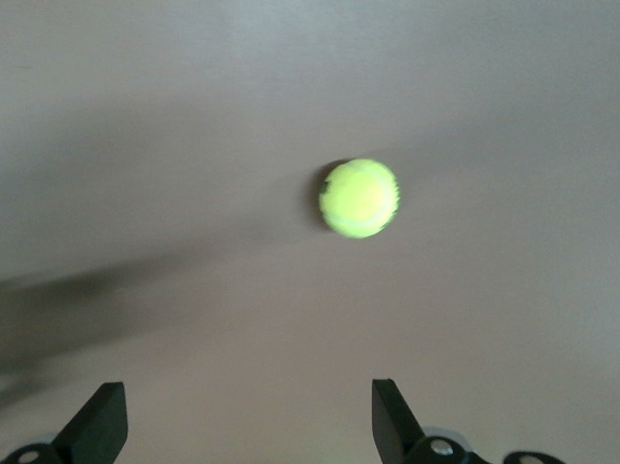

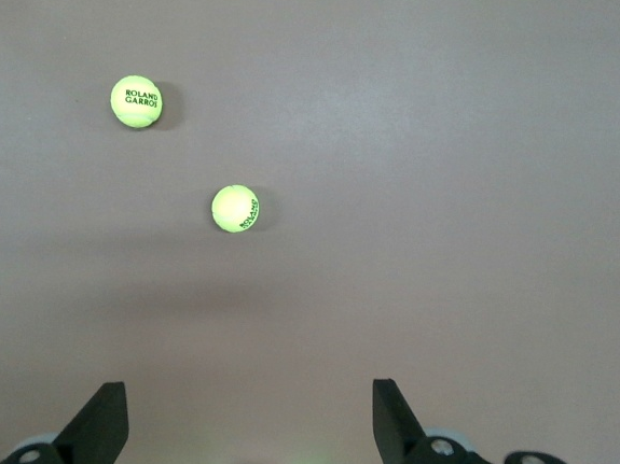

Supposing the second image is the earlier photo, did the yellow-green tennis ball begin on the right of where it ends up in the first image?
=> no
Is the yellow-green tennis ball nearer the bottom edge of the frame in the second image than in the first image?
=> no
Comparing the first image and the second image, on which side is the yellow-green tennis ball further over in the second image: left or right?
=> left
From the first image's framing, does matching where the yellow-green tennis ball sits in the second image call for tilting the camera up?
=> no
